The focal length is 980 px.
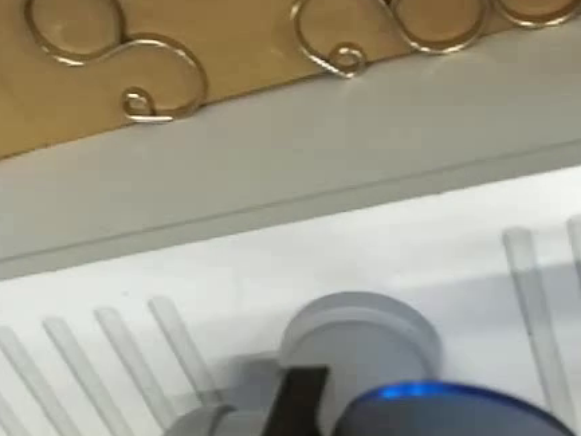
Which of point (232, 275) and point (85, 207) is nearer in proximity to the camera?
point (232, 275)

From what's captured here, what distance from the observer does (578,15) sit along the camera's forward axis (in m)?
0.33

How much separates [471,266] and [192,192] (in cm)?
9.6

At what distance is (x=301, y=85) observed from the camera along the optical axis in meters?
0.36

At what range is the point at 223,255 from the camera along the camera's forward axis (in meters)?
0.29

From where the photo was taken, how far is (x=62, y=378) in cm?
33.8

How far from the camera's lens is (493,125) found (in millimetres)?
285

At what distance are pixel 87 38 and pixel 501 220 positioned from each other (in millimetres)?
178

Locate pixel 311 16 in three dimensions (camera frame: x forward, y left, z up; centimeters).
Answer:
(34.9, -0.8, 6.9)

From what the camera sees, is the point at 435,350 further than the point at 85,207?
No

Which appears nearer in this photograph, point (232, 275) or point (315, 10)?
point (232, 275)

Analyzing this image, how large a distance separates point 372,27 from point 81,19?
0.337 ft

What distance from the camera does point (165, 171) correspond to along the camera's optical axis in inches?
13.52

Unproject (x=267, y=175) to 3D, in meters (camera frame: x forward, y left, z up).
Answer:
(0.313, 0.006, 0.013)

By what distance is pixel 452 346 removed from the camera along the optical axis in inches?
11.46

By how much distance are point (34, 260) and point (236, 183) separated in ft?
0.22

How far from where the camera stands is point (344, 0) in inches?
13.46

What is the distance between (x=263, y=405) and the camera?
32.4cm

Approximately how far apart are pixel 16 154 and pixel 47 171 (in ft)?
0.10

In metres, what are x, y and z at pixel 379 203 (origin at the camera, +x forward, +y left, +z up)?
(0.274, -0.025, 0.004)

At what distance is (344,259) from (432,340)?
3.5 cm
